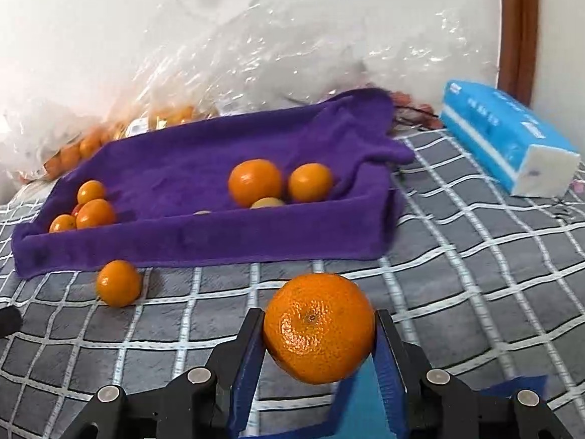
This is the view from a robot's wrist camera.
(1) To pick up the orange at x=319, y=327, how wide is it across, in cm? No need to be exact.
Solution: about 4 centimetres
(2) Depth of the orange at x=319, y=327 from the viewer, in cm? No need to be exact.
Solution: about 10 centimetres
